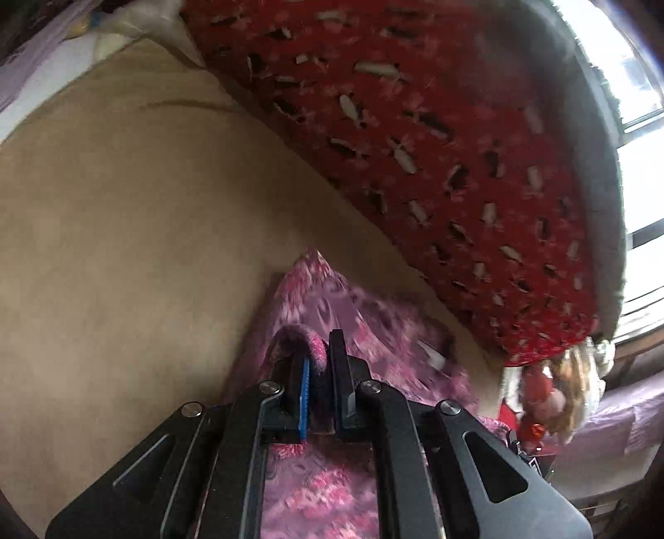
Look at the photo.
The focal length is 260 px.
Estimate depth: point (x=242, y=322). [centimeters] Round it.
approximately 16 centimetres
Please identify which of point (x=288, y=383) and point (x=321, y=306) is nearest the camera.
point (x=288, y=383)
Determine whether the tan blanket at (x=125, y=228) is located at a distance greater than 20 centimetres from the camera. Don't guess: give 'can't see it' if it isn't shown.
no
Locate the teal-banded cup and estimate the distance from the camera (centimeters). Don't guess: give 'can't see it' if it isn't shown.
can't see it
